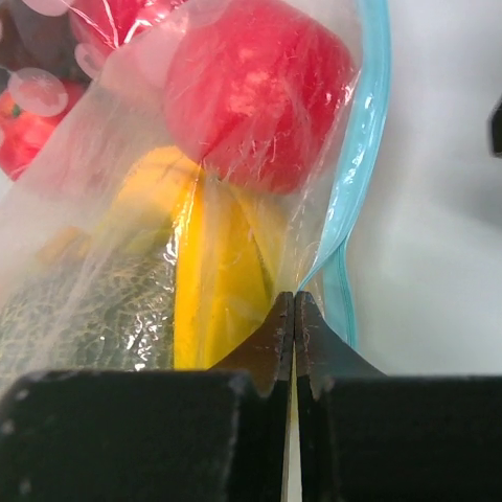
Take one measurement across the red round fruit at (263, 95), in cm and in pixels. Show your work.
Actual span ≈ 7.7 cm
Opposite edges: (177, 49), (330, 131)
Span in the image = sqrt((330 - 177)^2 + (131 - 49)^2) = 174 px
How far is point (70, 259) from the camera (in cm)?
19.4
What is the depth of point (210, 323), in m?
0.154
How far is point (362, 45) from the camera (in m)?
0.195
